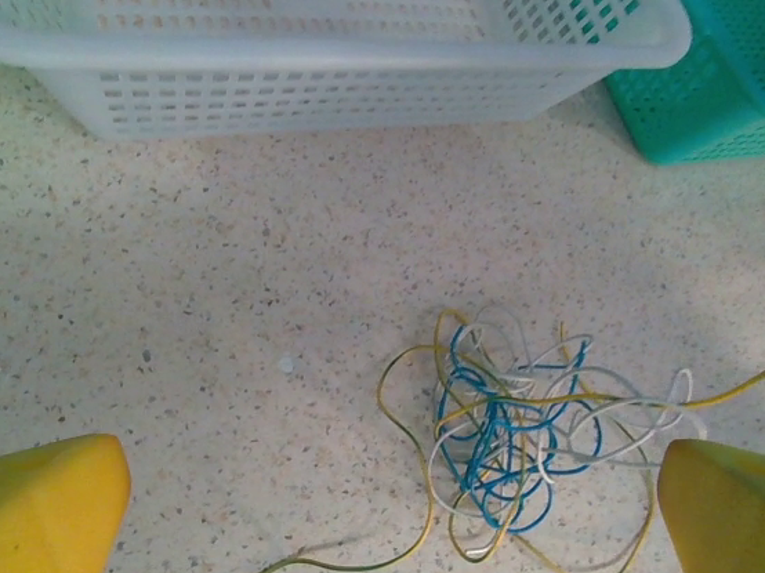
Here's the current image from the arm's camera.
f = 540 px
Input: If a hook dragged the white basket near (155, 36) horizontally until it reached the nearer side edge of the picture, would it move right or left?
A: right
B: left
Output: B
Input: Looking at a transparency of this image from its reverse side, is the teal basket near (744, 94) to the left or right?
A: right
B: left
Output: B
